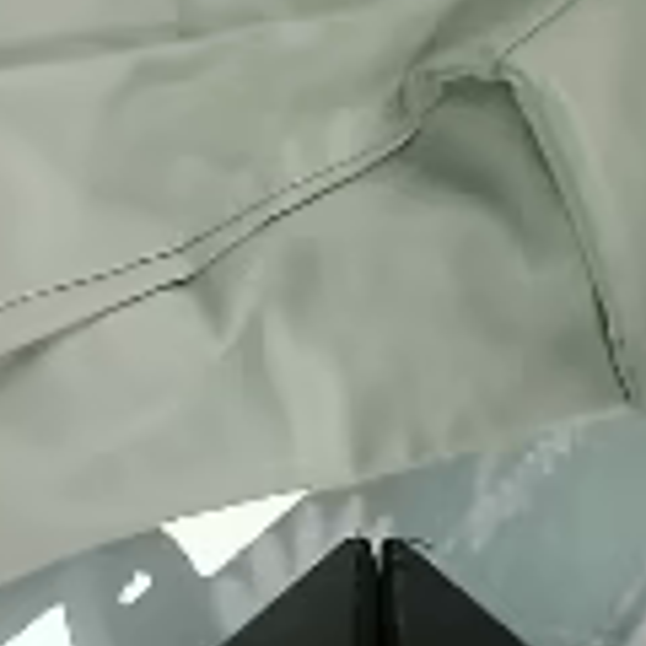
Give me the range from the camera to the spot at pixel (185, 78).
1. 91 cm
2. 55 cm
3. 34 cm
3.
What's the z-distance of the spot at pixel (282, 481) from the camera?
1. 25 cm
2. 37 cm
2.
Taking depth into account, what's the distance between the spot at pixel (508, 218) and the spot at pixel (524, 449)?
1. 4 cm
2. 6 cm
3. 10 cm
3.
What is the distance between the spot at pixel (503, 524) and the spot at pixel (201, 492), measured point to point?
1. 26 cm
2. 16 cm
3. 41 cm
2.
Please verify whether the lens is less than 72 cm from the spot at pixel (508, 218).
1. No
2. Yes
2.
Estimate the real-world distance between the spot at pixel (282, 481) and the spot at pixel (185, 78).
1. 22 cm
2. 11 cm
2.
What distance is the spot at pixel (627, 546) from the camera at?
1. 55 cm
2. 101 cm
1.
